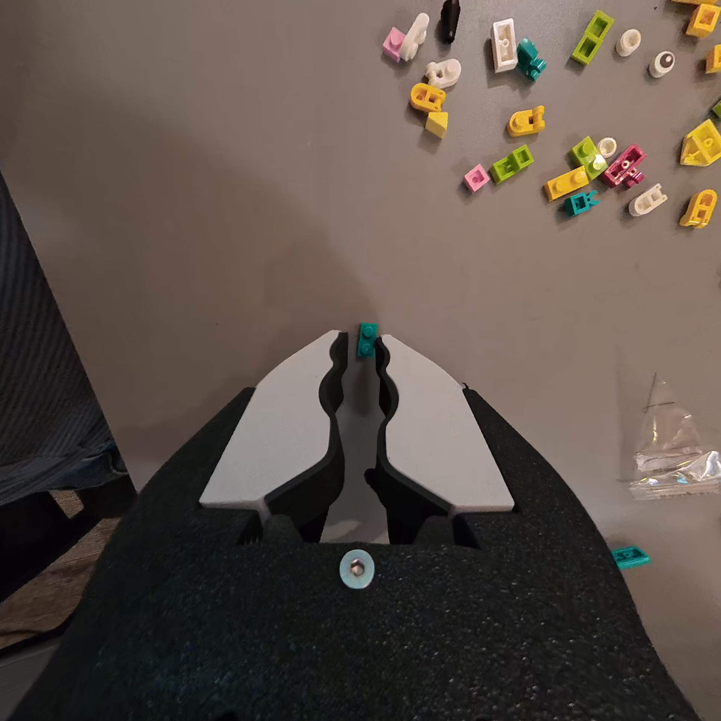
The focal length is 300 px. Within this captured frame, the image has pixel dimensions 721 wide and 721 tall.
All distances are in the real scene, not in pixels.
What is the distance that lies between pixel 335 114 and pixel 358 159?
21mm

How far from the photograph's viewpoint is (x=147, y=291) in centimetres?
14.6

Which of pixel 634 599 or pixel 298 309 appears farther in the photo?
pixel 634 599

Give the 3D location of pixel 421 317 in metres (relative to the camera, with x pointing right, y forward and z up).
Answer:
(0.029, 0.145, 0.020)

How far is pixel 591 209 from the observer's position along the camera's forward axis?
13.6 cm

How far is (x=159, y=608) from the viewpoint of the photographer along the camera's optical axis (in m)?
0.045

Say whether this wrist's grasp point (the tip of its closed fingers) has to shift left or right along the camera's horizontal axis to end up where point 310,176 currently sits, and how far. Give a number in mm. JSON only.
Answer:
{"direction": "left", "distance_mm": 23}

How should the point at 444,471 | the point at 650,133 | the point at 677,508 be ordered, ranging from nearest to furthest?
the point at 444,471, the point at 650,133, the point at 677,508

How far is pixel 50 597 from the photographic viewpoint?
977 mm

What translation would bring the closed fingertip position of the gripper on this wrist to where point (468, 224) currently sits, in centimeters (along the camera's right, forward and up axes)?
(4.9, -0.5, 5.2)

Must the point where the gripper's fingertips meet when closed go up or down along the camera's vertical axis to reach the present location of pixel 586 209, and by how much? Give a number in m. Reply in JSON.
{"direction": "up", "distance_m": 0.055}

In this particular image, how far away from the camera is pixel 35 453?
17.7cm

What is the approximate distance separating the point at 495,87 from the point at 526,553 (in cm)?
17.2

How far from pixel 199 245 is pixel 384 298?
0.297 feet

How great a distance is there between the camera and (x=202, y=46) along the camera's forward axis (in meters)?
0.130

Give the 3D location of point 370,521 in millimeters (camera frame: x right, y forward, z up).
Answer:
(5, 161, -85)

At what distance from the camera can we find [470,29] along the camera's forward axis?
0.127 metres

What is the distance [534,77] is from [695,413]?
0.559 feet

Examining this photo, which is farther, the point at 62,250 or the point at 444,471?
the point at 62,250

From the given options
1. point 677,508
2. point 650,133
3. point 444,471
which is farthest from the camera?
point 677,508

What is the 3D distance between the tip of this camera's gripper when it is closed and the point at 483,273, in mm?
65

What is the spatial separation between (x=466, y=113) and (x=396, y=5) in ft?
0.170

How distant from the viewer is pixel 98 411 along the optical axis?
0.192 metres

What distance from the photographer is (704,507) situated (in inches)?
6.06

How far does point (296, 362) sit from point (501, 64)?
0.481ft

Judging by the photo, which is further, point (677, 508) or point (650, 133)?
point (677, 508)

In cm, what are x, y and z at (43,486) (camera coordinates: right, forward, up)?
(-22.0, 21.0, -8.8)
